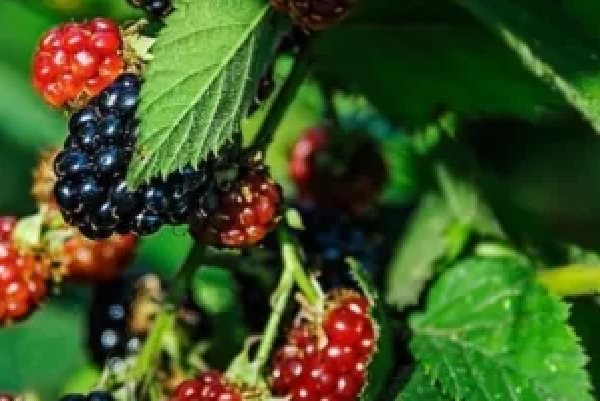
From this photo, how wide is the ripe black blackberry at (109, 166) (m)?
Roughly 0.019 metres

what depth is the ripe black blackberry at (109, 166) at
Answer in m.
Roughly 0.331 metres

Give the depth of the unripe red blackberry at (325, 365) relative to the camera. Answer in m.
Roughly 0.353 metres

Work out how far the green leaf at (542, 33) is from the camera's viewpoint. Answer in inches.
Roughly 13.4 inches

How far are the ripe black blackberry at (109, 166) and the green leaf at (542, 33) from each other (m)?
Roughly 0.057 metres

